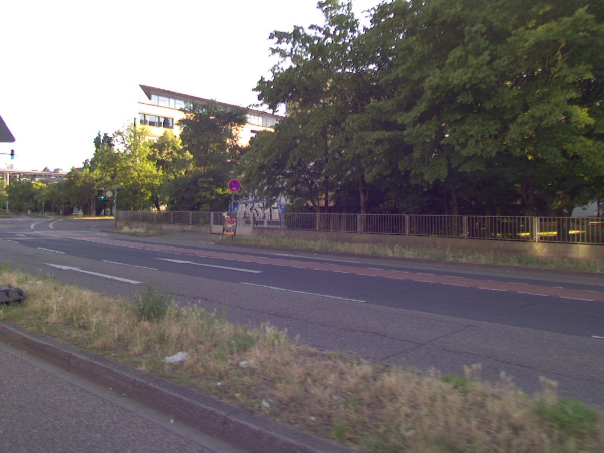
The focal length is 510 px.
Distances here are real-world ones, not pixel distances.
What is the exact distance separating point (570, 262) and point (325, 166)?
1297cm

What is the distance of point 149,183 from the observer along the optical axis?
141 feet

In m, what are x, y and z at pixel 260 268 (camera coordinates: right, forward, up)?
(-1.12, 13.58, -1.09)

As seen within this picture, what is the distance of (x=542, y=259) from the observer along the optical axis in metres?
15.6

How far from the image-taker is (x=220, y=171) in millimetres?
31350

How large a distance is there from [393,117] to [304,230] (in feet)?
26.9

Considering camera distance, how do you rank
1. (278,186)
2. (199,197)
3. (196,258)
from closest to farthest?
(196,258)
(278,186)
(199,197)

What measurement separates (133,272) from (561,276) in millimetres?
10606

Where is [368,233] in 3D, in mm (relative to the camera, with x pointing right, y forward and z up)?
(3034, 23815, -267)

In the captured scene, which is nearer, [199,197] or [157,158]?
[199,197]

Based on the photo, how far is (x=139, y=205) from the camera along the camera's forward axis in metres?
42.9

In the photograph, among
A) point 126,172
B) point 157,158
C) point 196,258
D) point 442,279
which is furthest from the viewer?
point 157,158

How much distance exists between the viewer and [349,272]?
1290cm

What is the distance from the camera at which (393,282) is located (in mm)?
11140

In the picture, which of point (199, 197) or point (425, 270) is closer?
point (425, 270)

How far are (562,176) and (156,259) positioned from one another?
47.1 ft

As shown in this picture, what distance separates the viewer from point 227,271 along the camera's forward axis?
491 inches

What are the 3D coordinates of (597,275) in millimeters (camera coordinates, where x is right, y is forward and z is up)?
(7135, 13210, -1135)

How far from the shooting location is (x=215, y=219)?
32.0 meters

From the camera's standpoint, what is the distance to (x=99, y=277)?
1055cm

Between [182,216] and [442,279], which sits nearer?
[442,279]

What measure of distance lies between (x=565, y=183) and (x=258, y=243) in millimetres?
11953

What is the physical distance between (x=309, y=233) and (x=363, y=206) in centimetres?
501
